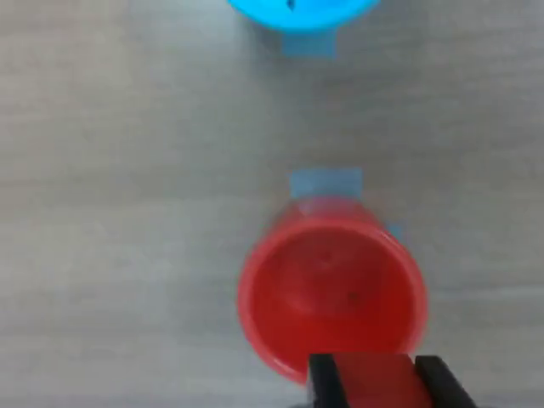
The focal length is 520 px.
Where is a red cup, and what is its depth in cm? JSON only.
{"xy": [329, 285], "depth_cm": 32.9}
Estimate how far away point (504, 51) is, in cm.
29.3
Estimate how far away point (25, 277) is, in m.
0.358
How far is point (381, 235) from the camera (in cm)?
24.8
